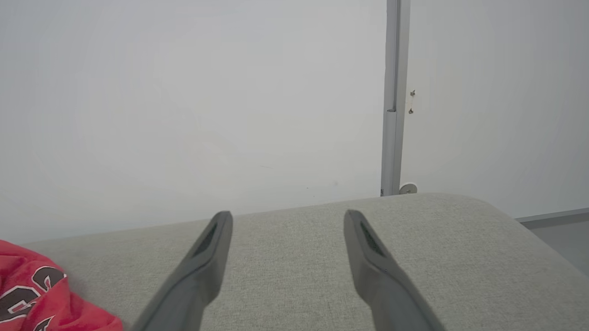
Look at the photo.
Q: Which lies at the greater depth: the spot at (468, 187) or the spot at (60, 29)?
Options: the spot at (468, 187) | the spot at (60, 29)
A: the spot at (468, 187)
Q: Which lies at the greater depth: the pale wall seen at (148, 82) or the spot at (396, 213)?
Options: the spot at (396, 213) | the pale wall seen at (148, 82)
A: the pale wall seen at (148, 82)
Q: Which lies at the greater depth: the spot at (439, 145) or the spot at (164, 32)?
Options: the spot at (164, 32) | the spot at (439, 145)
A: the spot at (439, 145)
Q: Which lies at the greater depth: the spot at (274, 35) or the spot at (325, 123)?
Options: the spot at (325, 123) | the spot at (274, 35)
A: the spot at (325, 123)
Q: what's the real distance the spot at (439, 145) to the pale wall seen at (148, 82)
Options: 204 mm | 368 mm | 113 mm | 664 mm
A: 664 mm
Q: So how far is the spot at (164, 32) from the spot at (274, 35)?
Options: 192 mm | 290 mm | 440 mm
A: 192 mm
Q: dist the spot at (325, 123) to the spot at (396, 213)?
Options: 474 mm | 234 mm
A: 234 mm
